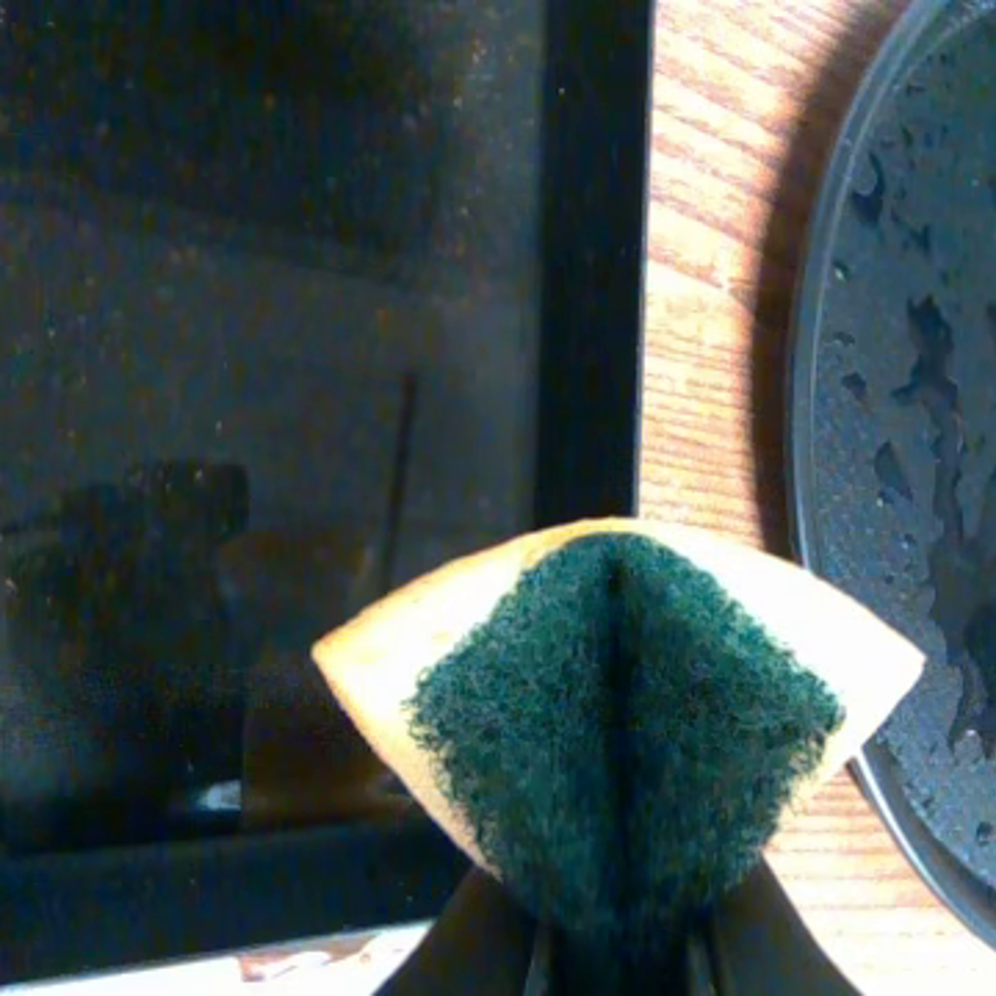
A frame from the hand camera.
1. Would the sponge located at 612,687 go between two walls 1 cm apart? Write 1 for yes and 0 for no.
0
